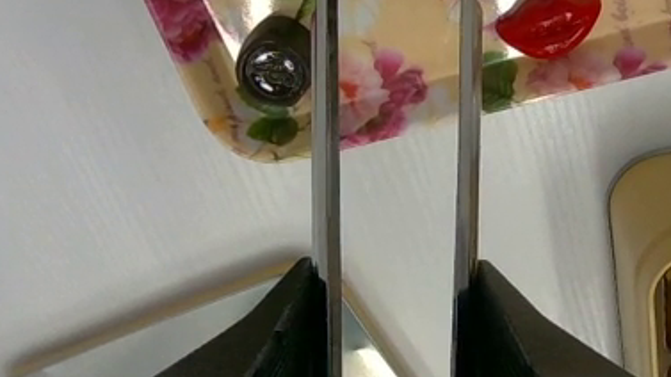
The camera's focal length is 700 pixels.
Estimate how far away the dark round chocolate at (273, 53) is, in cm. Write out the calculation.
True size ≈ 2.8 cm
Edges: (273, 16), (273, 104)
Apparent size = 104 - 16 = 88 px
Distance from the camera = focal length × true size / apparent size = 700 × 2.8 / 88 = 22.3 cm
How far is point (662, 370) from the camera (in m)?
0.229
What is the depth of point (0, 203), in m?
0.275
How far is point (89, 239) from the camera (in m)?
0.281
